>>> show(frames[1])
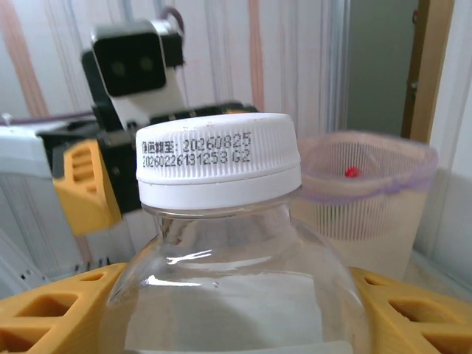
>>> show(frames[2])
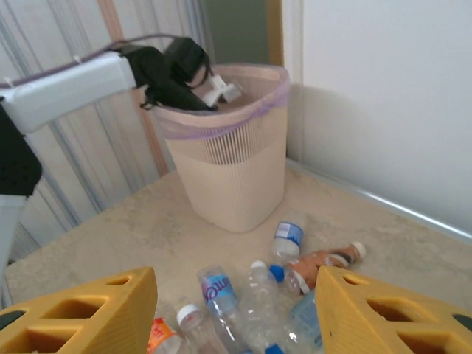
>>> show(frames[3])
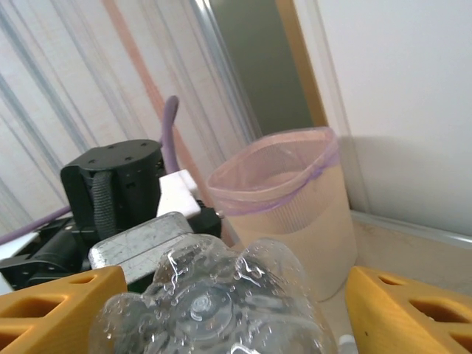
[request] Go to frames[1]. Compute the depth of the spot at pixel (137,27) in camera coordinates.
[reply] From where the picture was taken, the spot at pixel (137,27) is about 7.2 inches away.
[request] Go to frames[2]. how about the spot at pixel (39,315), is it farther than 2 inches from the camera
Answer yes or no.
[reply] Yes
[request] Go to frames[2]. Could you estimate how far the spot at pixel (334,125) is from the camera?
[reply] The depth of the spot at pixel (334,125) is 30.8 inches.
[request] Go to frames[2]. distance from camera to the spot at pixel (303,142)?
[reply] Seen from the camera, the spot at pixel (303,142) lies at a depth of 35.5 inches.
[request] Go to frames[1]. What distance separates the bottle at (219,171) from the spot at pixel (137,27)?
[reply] Going straight from the bottle at (219,171) to the spot at pixel (137,27) covers 6.0 inches.
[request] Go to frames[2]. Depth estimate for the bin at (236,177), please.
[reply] By my estimate, the bin at (236,177) is 21.9 inches from the camera.
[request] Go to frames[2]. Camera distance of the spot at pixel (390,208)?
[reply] Looking through the camera, the spot at pixel (390,208) is about 26.1 inches away.
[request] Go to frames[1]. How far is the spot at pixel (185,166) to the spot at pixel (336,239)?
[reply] The distance from the spot at pixel (185,166) to the spot at pixel (336,239) is 17.4 inches.
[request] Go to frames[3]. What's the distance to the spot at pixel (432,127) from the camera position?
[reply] In camera coordinates, the spot at pixel (432,127) has a depth of 24.1 inches.
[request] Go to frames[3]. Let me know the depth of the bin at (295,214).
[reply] The camera depth at the bin at (295,214) is 20.0 inches.
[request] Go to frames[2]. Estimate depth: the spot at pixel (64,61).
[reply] The distance from the camera to the spot at pixel (64,61) comes out to 26.4 inches.
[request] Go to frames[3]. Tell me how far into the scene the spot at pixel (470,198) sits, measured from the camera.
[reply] The distance from the camera to the spot at pixel (470,198) comes out to 24.7 inches.
